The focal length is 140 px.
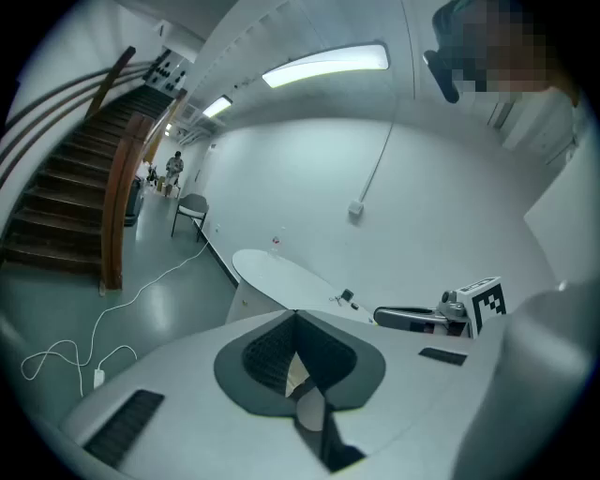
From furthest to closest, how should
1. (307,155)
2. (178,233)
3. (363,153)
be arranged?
1. (178,233)
2. (307,155)
3. (363,153)

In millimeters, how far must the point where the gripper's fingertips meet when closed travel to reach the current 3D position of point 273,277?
698

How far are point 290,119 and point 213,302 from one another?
2768 millimetres

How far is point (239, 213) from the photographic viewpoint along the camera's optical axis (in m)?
2.193

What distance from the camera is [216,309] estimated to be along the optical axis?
115.7 centimetres

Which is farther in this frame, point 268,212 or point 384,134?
point 268,212

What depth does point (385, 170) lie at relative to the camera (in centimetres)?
110.6

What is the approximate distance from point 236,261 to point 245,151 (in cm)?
256.8

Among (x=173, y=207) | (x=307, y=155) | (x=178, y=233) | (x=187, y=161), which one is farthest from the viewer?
(x=187, y=161)

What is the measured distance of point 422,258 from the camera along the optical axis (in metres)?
0.886

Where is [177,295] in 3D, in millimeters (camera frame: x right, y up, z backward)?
(-1139, -533, -1036)

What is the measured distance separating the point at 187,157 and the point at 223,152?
7.583 feet

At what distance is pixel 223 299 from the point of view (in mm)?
1336

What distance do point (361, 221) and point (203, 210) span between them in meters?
2.321

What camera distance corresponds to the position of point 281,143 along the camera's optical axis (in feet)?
6.212

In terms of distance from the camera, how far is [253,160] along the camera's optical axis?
2.195 m

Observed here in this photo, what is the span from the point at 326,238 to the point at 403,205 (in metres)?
0.744

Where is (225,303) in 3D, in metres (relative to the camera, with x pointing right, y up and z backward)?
(-0.766, -0.668, -1.304)

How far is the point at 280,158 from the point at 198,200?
1480 millimetres

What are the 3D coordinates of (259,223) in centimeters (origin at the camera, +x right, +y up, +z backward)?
(-54.8, 21.5, -189.7)

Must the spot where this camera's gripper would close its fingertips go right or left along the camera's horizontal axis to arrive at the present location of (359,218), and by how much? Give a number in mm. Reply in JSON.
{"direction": "right", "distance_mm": 531}

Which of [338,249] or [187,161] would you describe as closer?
[338,249]

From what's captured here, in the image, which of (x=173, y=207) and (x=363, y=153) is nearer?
(x=363, y=153)

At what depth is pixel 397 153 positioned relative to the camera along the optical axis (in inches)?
41.47

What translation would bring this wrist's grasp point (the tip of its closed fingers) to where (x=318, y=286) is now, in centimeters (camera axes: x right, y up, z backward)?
(12.6, -27.9, -85.1)

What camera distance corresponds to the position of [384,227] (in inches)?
42.32

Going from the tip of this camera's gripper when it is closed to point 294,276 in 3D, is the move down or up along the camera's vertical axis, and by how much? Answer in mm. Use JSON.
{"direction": "down", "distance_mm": 200}
